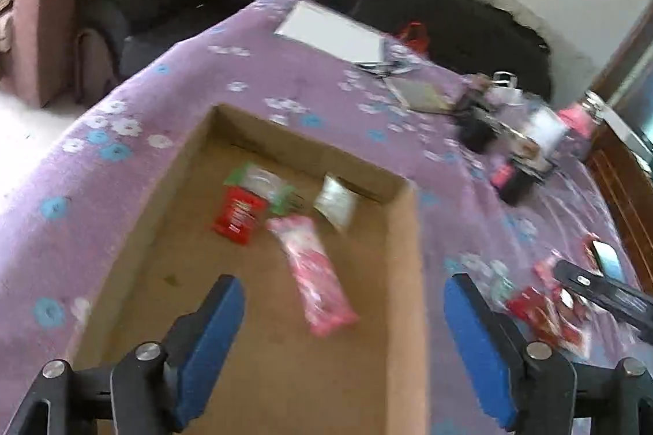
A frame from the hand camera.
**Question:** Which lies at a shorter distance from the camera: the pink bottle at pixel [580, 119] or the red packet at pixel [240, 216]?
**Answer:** red packet

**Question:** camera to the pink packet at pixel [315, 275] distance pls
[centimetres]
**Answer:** 24.9

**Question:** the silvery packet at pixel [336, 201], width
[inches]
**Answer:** 1.5

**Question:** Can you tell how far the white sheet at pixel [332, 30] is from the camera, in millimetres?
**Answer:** 626

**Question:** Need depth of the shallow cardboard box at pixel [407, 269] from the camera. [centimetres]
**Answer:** 29.0

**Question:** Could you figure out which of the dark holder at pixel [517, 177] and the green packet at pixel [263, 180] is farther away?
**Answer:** dark holder

